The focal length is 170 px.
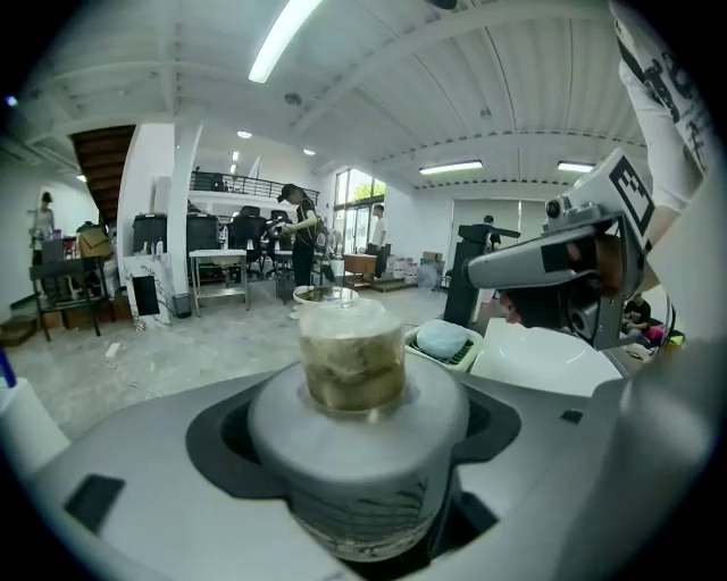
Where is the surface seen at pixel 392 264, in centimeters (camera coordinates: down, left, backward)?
(-78.8, -91.2, -562.8)

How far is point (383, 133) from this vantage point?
8.364ft

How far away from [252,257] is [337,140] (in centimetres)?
285.0

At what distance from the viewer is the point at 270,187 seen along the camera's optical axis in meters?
7.45

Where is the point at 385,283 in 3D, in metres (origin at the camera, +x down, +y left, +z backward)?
(-0.148, -0.560, -4.627)

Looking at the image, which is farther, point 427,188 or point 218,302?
point 427,188

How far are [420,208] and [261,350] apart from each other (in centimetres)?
618.7

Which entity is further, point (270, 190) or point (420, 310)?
point (270, 190)

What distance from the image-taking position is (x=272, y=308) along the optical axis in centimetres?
249.8

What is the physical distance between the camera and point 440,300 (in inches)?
162.29

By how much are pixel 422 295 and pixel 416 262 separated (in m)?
2.09

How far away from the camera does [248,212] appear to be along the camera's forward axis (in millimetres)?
2337

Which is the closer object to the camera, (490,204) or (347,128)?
(347,128)

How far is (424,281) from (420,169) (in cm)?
322.9

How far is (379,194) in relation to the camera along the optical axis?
6567mm

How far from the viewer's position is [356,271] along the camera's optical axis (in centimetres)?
393.0

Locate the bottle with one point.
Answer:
[351,373]

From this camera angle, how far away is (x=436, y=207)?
5238mm
